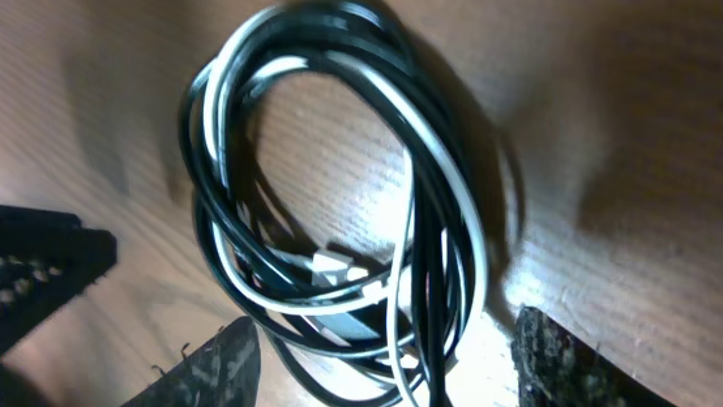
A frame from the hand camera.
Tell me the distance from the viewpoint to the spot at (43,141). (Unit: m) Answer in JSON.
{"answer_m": 0.229}
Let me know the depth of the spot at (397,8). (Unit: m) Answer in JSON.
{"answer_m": 0.120}
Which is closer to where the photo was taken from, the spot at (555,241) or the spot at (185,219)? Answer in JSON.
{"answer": "spot at (555,241)"}
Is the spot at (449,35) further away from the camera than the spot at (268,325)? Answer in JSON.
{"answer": false}
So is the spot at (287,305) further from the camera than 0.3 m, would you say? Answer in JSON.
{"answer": false}
